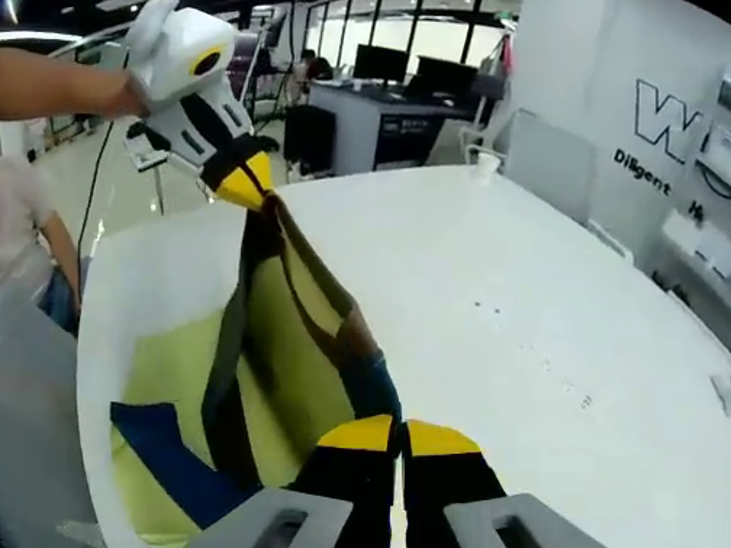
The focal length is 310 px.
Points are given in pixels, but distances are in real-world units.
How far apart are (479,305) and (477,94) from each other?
2.332 metres

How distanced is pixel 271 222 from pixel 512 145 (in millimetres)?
1040

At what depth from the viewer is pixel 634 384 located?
0.333 meters

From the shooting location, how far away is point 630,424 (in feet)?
0.919

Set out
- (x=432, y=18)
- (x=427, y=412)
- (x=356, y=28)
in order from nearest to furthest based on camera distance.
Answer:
(x=427, y=412), (x=432, y=18), (x=356, y=28)

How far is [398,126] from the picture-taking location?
2057mm

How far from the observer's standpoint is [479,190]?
0.805m

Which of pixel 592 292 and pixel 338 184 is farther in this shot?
pixel 338 184

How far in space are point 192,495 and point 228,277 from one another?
0.306m

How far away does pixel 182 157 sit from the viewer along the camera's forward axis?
19.1 centimetres

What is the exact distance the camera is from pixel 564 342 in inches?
15.65

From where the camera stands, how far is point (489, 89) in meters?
1.992

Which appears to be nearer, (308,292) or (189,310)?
(308,292)

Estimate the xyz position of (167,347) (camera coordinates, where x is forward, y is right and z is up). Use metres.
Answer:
(0.319, -0.250, -0.089)

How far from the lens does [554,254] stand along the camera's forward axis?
59.7cm

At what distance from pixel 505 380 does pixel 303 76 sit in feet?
15.934

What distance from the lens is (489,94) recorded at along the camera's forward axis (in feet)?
6.635

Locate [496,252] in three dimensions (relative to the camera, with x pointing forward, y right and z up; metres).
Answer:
(0.563, 0.256, 0.042)

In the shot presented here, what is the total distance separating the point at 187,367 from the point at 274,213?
0.739 ft

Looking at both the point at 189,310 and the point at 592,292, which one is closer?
the point at 189,310

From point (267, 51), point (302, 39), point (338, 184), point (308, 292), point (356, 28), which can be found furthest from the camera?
point (302, 39)

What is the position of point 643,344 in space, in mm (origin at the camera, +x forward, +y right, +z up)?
(404, 537, -138)

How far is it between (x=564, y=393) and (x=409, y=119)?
7.084 feet
